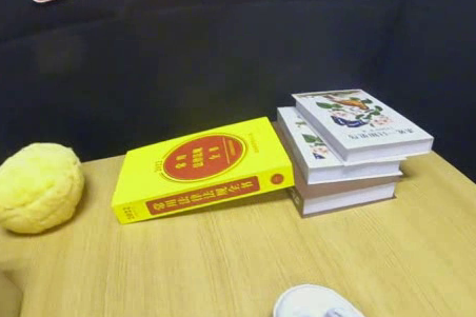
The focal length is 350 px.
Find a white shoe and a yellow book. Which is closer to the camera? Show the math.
White shoe: pixel (312, 311), depth ≈ 28.7 cm
Yellow book: pixel (213, 165), depth ≈ 49.9 cm
Compare the depths: 28.7 < 49.9
Closer: white shoe
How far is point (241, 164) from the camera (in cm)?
48.7
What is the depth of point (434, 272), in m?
0.354
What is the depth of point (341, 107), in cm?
57.7
